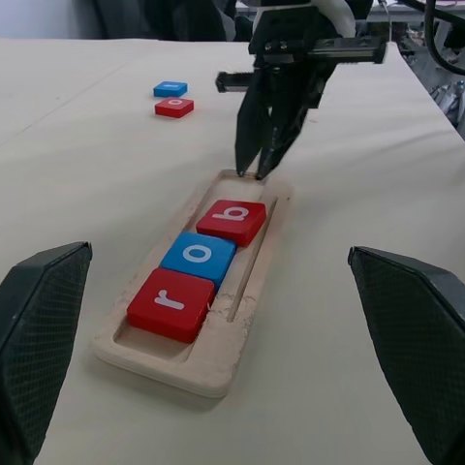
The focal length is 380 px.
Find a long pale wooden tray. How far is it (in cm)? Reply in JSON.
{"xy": [200, 367], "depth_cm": 15.3}
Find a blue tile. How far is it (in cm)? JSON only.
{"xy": [200, 256], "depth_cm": 19.6}
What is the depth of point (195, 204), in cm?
25.0
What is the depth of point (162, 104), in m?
0.400
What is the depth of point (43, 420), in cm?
7.3
